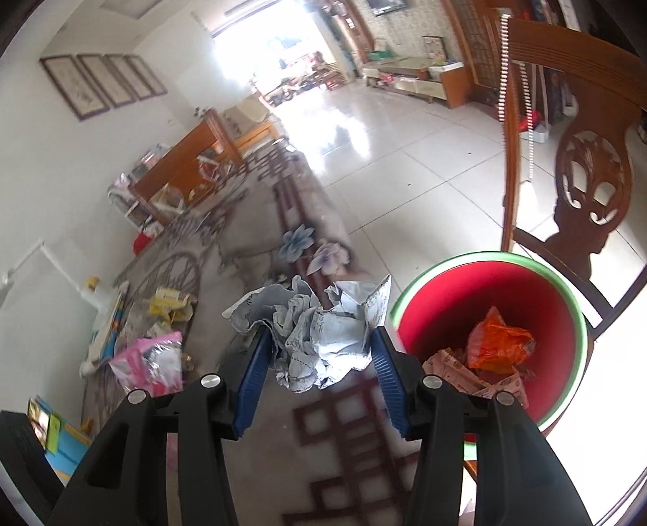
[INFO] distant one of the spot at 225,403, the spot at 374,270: the spot at 374,270
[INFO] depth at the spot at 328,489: 14.3 cm
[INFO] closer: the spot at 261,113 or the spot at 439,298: the spot at 439,298
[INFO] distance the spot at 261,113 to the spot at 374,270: 282.9 cm
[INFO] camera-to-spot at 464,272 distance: 31.0 cm
